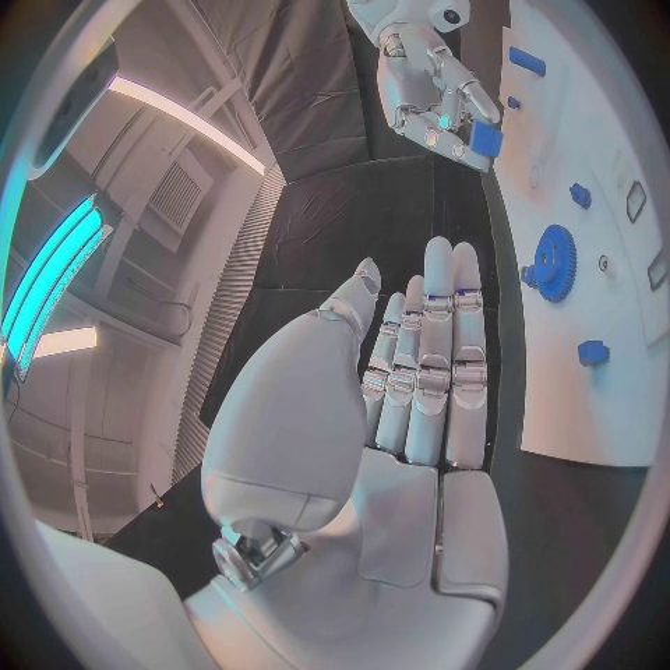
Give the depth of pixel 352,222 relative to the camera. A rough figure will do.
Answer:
Close to 0.96 m.
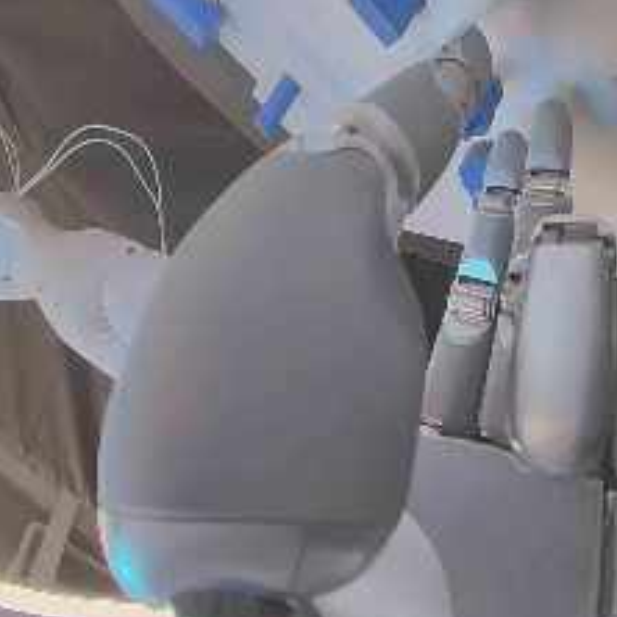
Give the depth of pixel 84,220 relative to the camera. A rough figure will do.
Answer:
Close to 1.15 m.
